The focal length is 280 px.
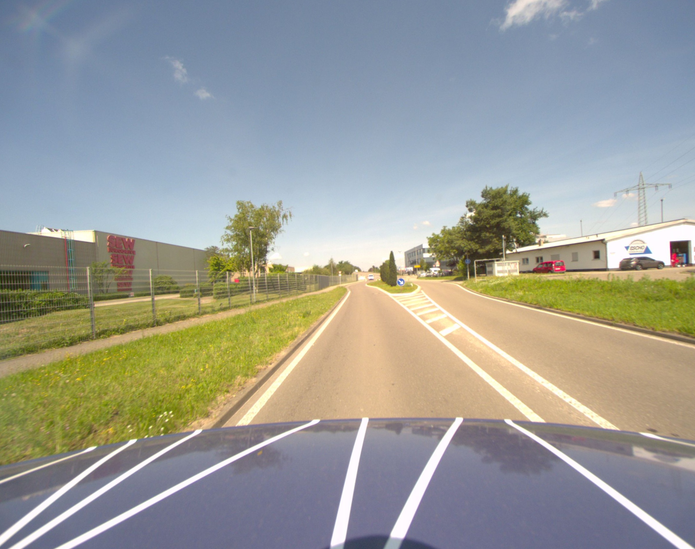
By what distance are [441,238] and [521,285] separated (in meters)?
42.5

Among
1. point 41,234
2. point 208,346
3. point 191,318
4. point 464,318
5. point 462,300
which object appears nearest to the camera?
point 208,346

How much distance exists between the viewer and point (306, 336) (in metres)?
7.64

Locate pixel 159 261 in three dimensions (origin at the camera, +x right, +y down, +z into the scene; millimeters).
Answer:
(-42899, -2879, 67228)

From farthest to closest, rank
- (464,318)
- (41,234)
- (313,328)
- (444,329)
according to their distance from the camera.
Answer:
1. (41,234)
2. (464,318)
3. (313,328)
4. (444,329)

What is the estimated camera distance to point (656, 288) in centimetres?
802

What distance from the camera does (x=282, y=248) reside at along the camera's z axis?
24.8m

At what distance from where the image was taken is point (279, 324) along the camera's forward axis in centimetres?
920

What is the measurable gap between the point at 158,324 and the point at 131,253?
199ft

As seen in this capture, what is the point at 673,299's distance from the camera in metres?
6.69

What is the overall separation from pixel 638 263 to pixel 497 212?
18098 millimetres

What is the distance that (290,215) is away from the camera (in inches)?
1029

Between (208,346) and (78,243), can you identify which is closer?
(208,346)

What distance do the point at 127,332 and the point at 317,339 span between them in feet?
21.4

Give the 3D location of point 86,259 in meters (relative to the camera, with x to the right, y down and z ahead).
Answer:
(-43.29, -2.45, 49.58)

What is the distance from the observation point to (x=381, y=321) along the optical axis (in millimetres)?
9871

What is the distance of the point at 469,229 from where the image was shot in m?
34.1

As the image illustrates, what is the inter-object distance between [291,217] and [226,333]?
18875 mm

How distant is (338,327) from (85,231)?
62219 mm

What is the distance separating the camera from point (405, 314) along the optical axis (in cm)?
1099

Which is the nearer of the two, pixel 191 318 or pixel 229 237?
pixel 191 318

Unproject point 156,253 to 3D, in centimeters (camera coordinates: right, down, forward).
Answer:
(-4302, -457, 6641)
